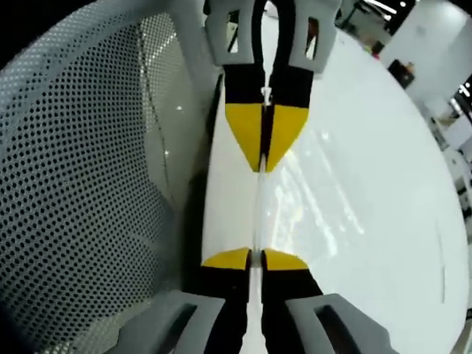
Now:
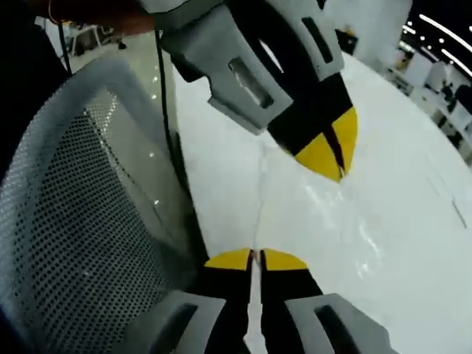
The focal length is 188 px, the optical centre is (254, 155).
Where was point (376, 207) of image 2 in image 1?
[379, 241]
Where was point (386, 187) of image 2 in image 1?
[394, 227]
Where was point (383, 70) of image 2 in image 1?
[427, 117]
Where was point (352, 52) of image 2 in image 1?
[405, 87]
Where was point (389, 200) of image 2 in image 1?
[391, 241]
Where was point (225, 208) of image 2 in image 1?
[238, 181]
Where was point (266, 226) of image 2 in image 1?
[272, 215]
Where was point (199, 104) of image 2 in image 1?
hidden
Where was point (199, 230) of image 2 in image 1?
[203, 192]
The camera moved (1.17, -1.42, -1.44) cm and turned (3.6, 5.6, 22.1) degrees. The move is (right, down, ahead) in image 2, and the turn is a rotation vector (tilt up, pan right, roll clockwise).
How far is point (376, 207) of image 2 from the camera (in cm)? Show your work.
In image 1: (379, 241)
Lens distortion: too large to triangulate
Estimated depth ~ 24.3 cm
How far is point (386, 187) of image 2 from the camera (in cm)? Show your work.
In image 1: (394, 227)
Lens distortion: too large to triangulate
Estimated depth ~ 27.6 cm
